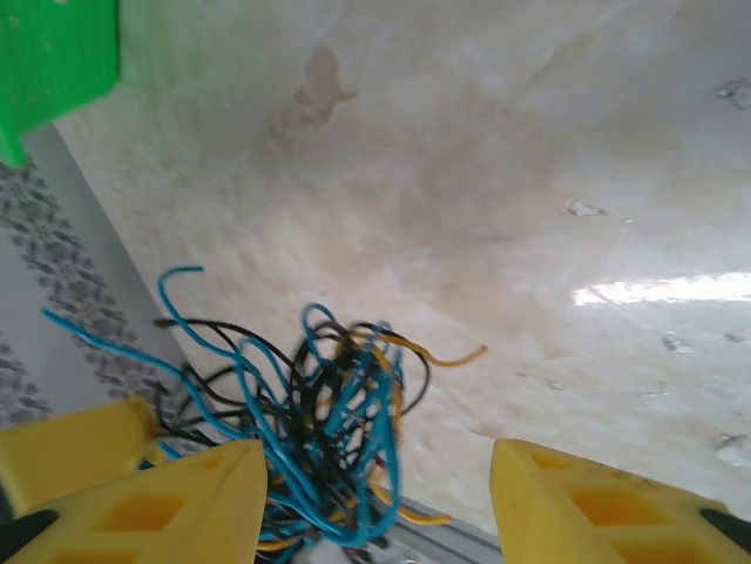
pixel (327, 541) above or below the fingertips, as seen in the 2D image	below
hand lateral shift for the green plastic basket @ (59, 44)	196 mm to the left
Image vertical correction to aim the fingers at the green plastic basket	up
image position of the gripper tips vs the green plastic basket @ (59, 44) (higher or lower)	lower
